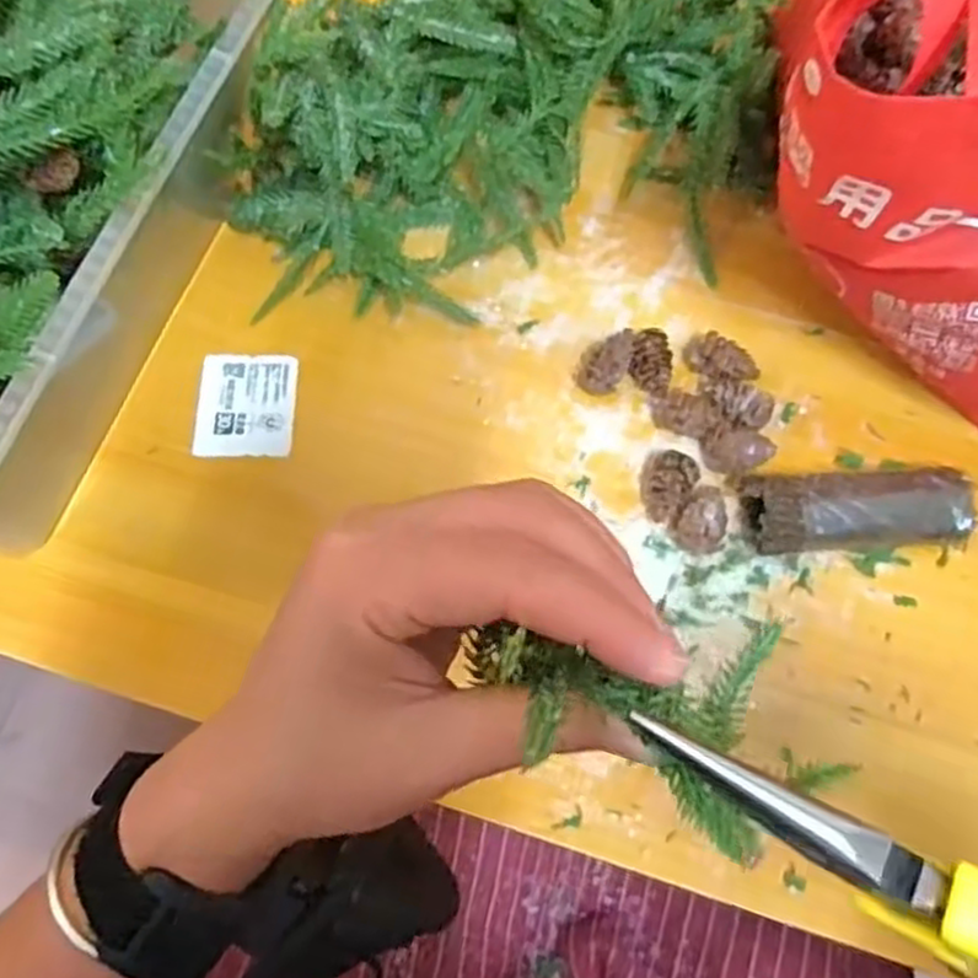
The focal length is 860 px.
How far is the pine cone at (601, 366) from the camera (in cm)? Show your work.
Opposite edges: (607, 336), (607, 394)
True size ≈ 3.0 cm
Size in the image = 394 − 336 = 58 px
Distance = focal length × true size ÷ size in the image = 860 × 3.0 ÷ 58 = 44.5 cm
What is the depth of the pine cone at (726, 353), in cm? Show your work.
Opposite edges: (687, 341), (758, 378)
True size ≈ 4.2 cm
Size in the image = √((758 − 687)² + (378 − 341)²) = 80 px
Distance = focal length × true size ÷ size in the image = 860 × 4.2 ÷ 80 = 45.1 cm
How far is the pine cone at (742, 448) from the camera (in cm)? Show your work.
Opposite edges: (699, 447), (775, 452)
True size ≈ 3.8 cm
Size in the image = √((775 − 699)² + (452 − 447)²) = 76 px
Distance = focal length × true size ÷ size in the image = 860 × 3.8 ÷ 76 = 43.0 cm
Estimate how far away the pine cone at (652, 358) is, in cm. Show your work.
Opposite edges: (657, 329), (646, 393)
True size ≈ 3.4 cm
Size in the image = √((657 − 646)² + (393 − 329)²) = 65 px
Distance = focal length × true size ÷ size in the image = 860 × 3.4 ÷ 65 = 45.0 cm
